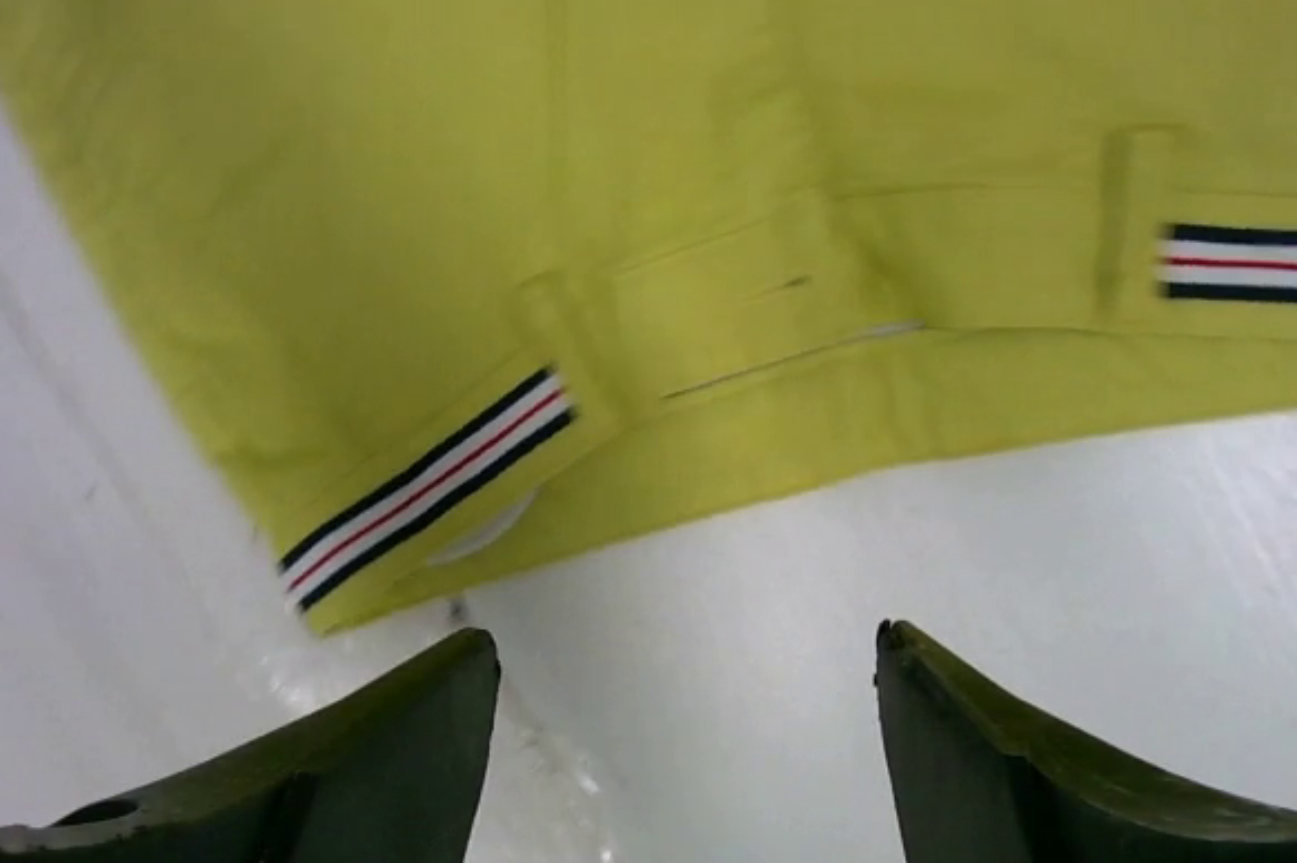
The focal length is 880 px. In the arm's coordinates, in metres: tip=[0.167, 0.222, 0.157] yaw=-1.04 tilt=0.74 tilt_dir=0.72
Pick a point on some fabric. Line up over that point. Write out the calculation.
Fabric: pixel (639, 256)
Going straight down, the gripper lands at: (773, 525)
Offset right in the image ≈ -0.040 m
Offset up in the image ≈ 0.084 m
Image right, in the arm's axes = (cos(yaw), sin(yaw)) = (cos(-1.04), sin(-1.04)) = (0.506, -0.862)
Image up, in the arm's axes = (-sin(yaw), cos(yaw)) = (0.862, 0.506)
Move = offset right * image right + offset up * image up = -0.040 * (0.506, -0.862) + 0.084 * (0.862, 0.506) = (0.052, 0.077) m
New position = tip + move = (0.167, 0.222) + (0.052, 0.077) = (0.219, 0.299) m
Length of the move = sqrt(0.052^2 + 0.077^2) = 0.093 m
Lined up to begin with (within 0.02 m)? 0.093 >= 0.02, so no
